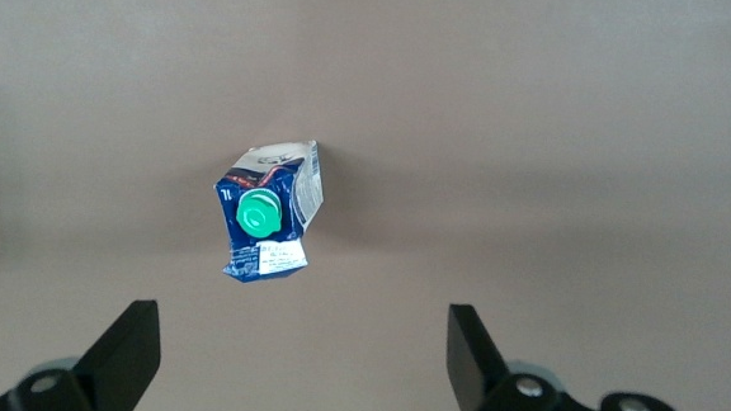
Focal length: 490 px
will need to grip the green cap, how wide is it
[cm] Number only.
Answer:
3.3
